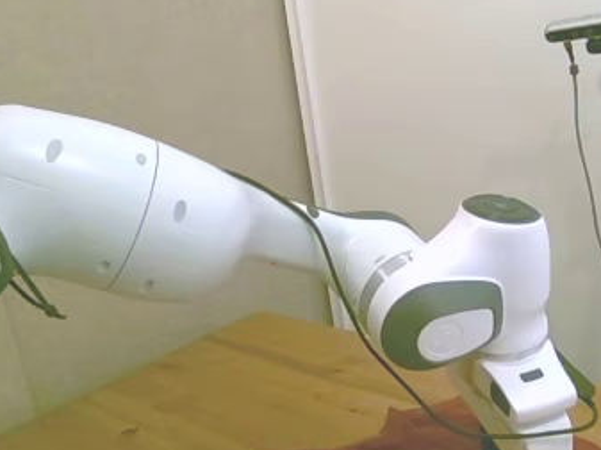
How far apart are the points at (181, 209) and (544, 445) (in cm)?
37.7
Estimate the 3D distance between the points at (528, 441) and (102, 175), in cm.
41.3
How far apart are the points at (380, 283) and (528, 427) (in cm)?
18.4
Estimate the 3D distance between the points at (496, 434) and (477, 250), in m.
0.219
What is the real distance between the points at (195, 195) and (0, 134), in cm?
11.6
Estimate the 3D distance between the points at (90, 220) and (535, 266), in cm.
35.7
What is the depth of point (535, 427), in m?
0.609
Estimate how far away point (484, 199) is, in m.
0.609
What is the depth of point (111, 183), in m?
0.422
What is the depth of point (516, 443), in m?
0.646
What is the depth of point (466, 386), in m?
0.741
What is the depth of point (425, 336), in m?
0.559
